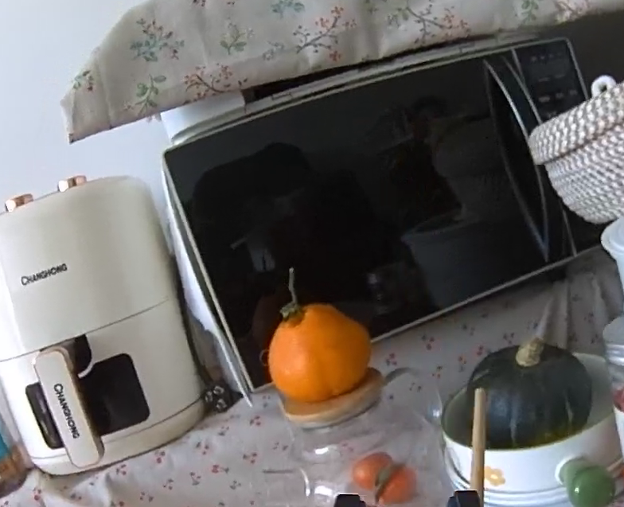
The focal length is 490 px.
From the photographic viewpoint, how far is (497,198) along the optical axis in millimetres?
599

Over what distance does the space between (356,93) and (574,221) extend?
273 mm

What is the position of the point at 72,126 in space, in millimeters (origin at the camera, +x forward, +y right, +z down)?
(447, -196, -108)

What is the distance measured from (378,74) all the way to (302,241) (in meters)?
0.18

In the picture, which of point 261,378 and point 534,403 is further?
point 261,378

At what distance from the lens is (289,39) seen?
0.52m

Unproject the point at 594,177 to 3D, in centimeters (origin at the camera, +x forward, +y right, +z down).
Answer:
(44.3, 22.8, -6.9)

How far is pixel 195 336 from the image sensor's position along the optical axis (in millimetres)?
655

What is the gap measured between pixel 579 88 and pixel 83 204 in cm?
54.1

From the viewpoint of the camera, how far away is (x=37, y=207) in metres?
0.56

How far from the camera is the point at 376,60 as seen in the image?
56.7cm

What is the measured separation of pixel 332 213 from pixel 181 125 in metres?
0.17

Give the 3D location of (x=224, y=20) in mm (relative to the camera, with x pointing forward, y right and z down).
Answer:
(510, -85, -215)

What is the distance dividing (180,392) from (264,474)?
12.6 centimetres

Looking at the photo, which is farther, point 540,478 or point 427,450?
point 427,450

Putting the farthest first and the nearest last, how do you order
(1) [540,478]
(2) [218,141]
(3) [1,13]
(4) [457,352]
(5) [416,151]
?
(3) [1,13]
(4) [457,352]
(5) [416,151]
(2) [218,141]
(1) [540,478]

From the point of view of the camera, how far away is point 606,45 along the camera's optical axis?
2.415 ft

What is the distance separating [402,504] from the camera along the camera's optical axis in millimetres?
471

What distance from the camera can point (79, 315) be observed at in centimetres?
56.6

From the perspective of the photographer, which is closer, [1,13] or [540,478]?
[540,478]

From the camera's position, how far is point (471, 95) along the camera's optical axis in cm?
57.8

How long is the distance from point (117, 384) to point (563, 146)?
1.565 feet

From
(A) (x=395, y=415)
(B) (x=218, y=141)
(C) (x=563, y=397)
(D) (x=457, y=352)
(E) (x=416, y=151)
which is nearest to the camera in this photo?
(C) (x=563, y=397)
